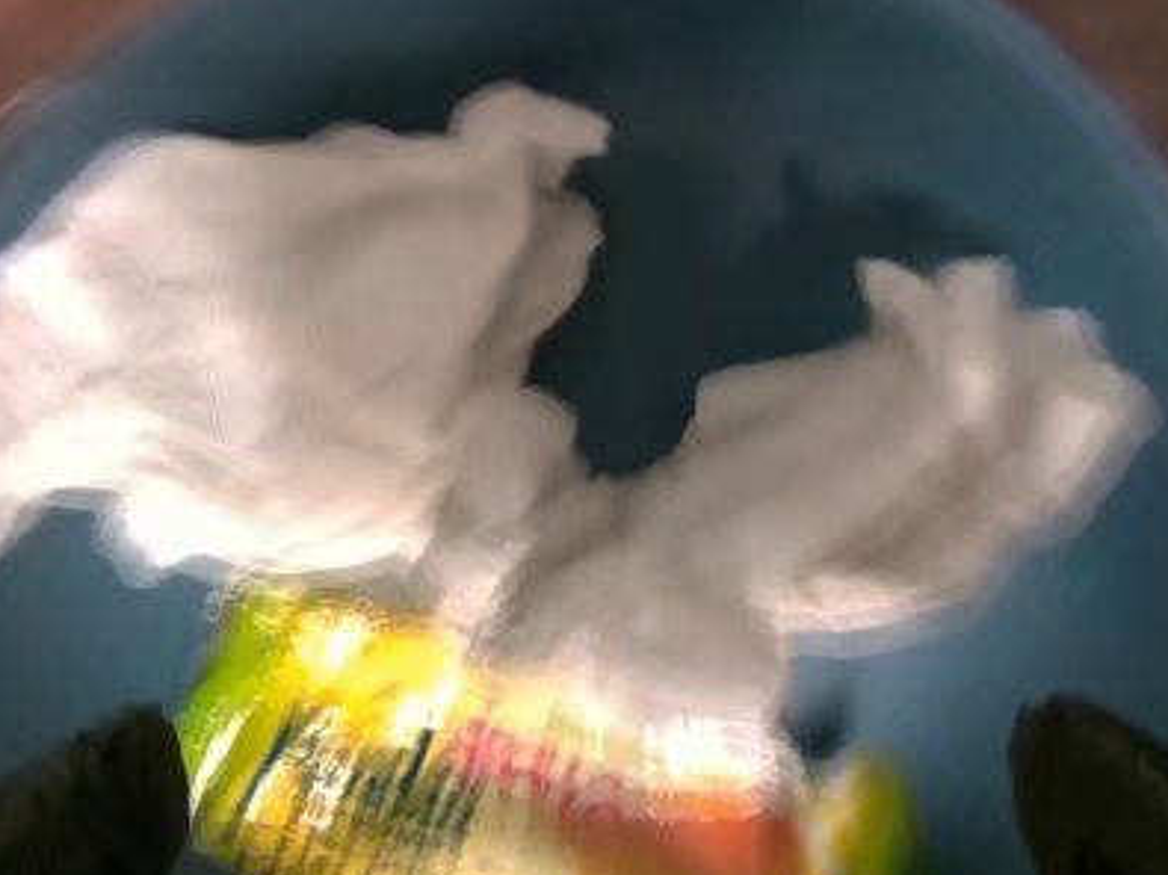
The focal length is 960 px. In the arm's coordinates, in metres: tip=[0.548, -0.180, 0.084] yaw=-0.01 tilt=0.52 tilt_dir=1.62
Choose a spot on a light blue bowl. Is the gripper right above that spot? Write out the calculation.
Light blue bowl: pixel (853, 113)
Going straight down, the gripper lands at: (597, 658)
Gap right in the image ≈ 0.037 m
Gap up in the image ≈ 0.081 m
Image right, in the arm's axes = (cos(yaw), sin(yaw)) = (cos(-0.01), sin(-0.01)) = (1.000, -0.010)
Image up, in the arm's axes = (-sin(yaw), cos(yaw)) = (0.010, 1.000)
Move = gap right × image right + gap up × image up = 0.037 × (1.000, -0.010) + 0.081 × (0.010, 1.000) = (0.038, 0.081) m
New position = tip + move = (0.548, -0.180) + (0.038, 0.081) = (0.586, -0.099) m
Distance to move = √(0.038² + 0.081²) = 0.089 m
Lined up (within 0.02 m)? 0.089 ≥ 0.02, so no
